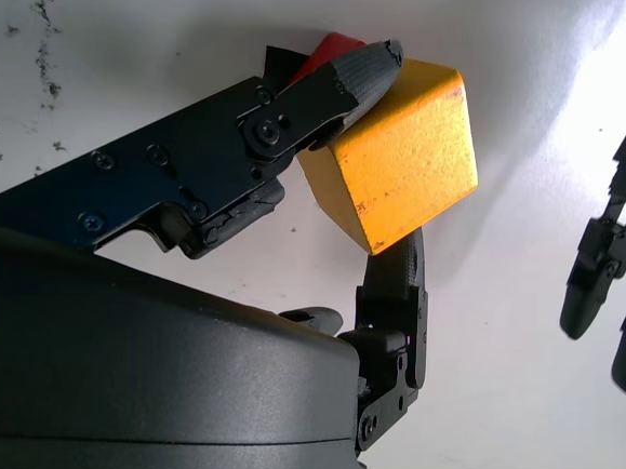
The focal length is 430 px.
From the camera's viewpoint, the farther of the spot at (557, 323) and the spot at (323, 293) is the spot at (557, 323).
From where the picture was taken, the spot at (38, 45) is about 207 mm away.
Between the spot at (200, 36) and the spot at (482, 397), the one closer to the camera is the spot at (200, 36).
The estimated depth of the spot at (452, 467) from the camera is 472 mm.
